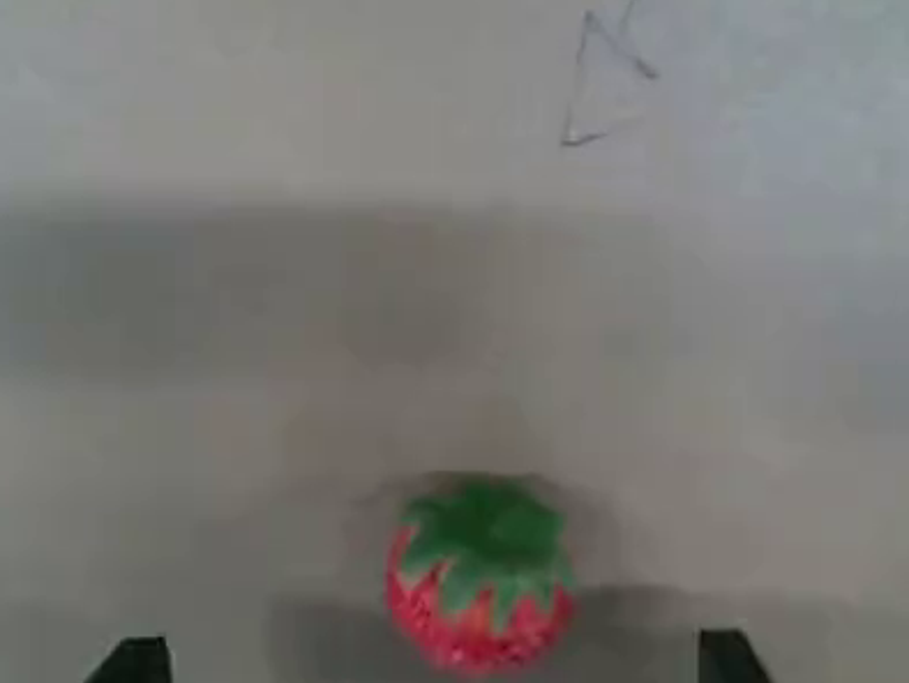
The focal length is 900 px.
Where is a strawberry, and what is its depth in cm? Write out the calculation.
Pixel: (476, 566)
Opposite edges: (478, 476), (478, 674)
Apparent size = 674 - 476 = 198 px
Real size ≈ 3.4 cm
Distance = focal length × real size / apparent size = 900 × 3.4 / 198 = 15.5 cm
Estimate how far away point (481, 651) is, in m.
0.15
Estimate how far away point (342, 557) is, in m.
0.17
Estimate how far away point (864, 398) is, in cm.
15.8
